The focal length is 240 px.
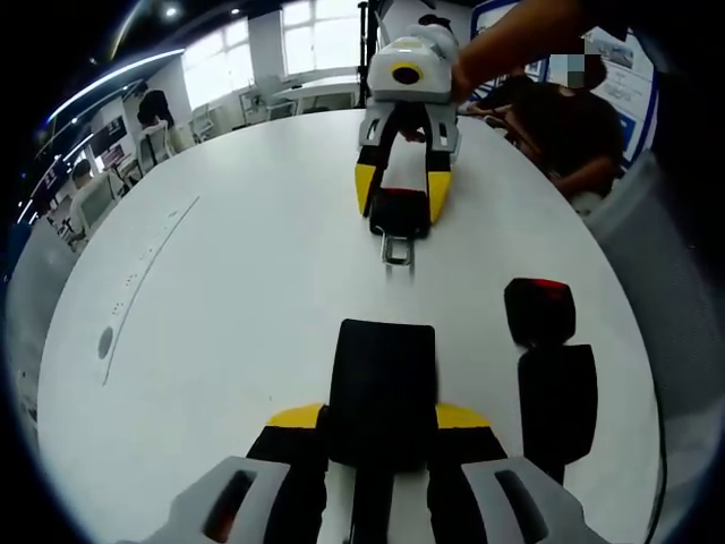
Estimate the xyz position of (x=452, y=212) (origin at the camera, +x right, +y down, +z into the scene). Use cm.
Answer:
(8.0, -8.2, 22.9)

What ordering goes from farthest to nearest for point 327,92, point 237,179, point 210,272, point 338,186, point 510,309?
point 327,92 > point 237,179 > point 338,186 > point 210,272 > point 510,309

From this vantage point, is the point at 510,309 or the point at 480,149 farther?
the point at 480,149

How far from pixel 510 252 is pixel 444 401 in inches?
5.92

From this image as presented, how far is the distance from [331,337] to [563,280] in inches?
8.45

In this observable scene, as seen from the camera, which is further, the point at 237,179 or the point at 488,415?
the point at 237,179

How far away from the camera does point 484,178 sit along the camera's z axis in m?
0.279

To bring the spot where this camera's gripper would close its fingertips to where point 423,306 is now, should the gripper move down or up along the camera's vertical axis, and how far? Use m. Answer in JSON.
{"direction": "up", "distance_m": 0.048}

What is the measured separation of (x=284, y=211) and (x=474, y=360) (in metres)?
0.229

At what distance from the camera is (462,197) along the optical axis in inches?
9.70

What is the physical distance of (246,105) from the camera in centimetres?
288.9

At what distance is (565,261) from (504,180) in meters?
0.155

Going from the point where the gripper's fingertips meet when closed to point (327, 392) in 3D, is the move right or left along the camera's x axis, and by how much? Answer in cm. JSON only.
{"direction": "left", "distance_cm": 3.2}

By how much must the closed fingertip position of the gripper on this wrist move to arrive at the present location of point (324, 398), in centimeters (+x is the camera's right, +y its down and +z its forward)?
(-3.3, 0.5, 1.5)

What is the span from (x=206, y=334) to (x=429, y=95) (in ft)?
0.944

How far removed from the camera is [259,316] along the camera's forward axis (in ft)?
0.534

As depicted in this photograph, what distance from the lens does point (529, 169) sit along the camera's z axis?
317 millimetres

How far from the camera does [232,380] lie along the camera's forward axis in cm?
13.4

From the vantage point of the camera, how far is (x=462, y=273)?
0.182 meters

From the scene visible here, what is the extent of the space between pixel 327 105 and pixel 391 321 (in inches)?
109.88

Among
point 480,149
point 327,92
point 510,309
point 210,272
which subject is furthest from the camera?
point 327,92

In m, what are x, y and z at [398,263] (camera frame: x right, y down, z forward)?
(0.018, -0.022, 0.185)

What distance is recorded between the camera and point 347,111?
1.708ft

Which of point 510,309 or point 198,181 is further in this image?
point 198,181

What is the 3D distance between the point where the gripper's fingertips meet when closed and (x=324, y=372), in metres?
0.043

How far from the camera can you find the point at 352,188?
0.842ft

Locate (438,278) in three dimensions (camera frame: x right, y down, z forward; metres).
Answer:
(0.049, -0.010, 0.180)
